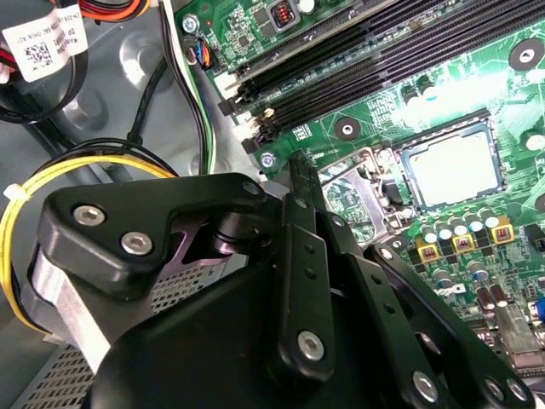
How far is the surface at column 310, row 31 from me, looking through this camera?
About 134 mm.
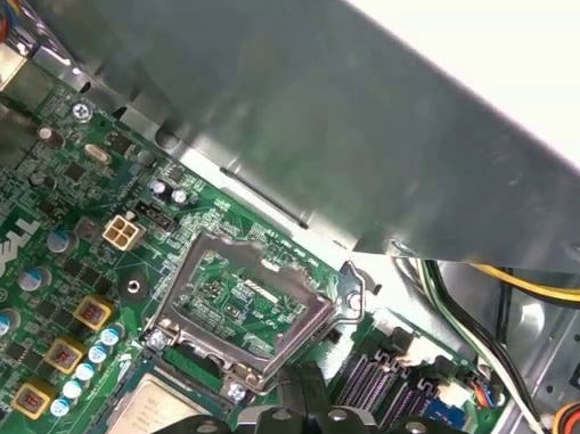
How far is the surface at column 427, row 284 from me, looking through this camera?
About 186 mm.
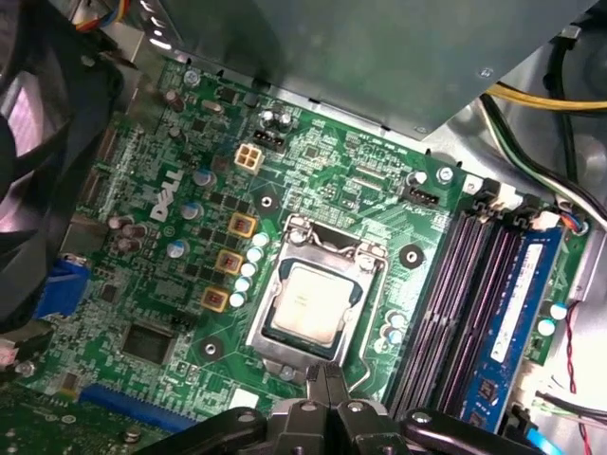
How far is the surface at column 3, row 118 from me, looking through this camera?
About 92 mm.
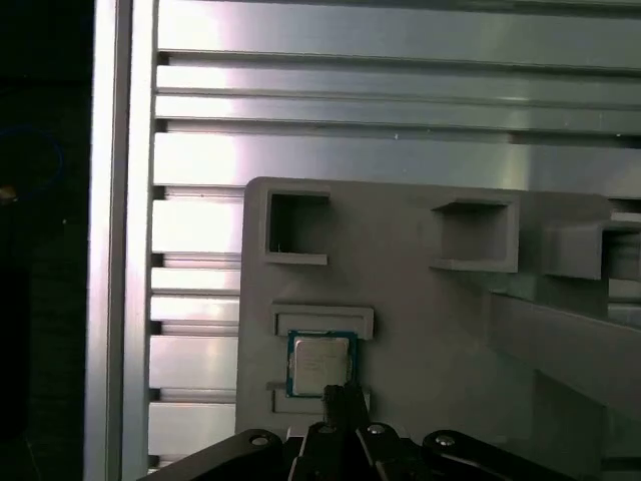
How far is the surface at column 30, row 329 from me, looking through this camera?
About 1062 mm.
